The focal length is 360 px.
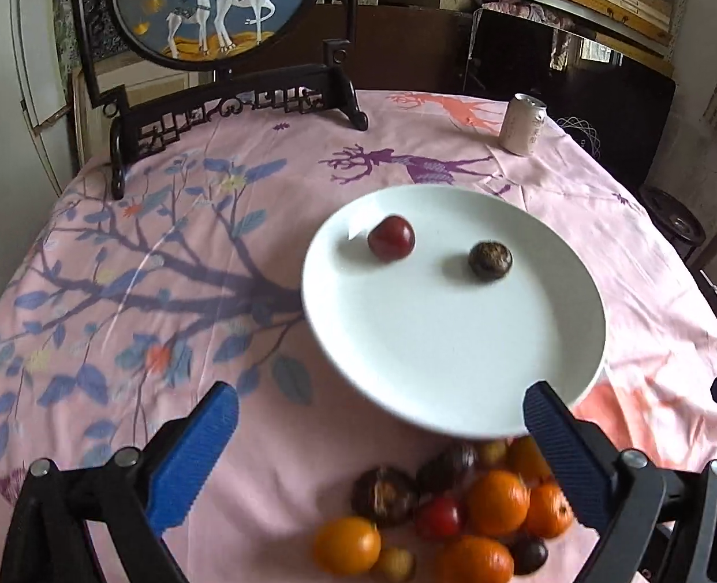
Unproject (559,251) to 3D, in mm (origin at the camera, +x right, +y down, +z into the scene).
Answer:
(195, -38, 305)

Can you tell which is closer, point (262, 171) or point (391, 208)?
point (391, 208)

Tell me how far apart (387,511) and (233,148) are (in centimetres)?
46.5

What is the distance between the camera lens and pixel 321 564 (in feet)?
0.490

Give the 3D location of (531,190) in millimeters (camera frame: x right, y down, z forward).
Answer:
(220, -128, 400)

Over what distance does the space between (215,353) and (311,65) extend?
0.445 metres

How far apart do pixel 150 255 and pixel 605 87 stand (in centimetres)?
152.0

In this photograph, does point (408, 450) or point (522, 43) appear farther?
point (522, 43)

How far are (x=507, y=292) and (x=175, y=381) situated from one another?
0.933 feet

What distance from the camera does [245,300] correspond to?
0.287 meters

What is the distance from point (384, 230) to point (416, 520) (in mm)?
219

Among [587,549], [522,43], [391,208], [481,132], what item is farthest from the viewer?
[522,43]

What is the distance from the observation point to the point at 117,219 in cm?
35.8

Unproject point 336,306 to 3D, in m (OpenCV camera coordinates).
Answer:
(-0.017, 0.011, 0.270)

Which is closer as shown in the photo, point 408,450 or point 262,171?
point 408,450

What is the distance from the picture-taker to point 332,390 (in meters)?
0.242

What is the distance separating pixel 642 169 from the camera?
113.6 cm

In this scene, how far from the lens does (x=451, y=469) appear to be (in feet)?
0.576

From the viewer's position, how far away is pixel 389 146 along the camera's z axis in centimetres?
47.0

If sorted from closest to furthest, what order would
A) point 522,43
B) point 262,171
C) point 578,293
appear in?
point 578,293, point 262,171, point 522,43

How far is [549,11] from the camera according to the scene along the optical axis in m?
0.904

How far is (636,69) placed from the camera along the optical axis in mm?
861

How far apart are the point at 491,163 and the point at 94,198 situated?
0.565m
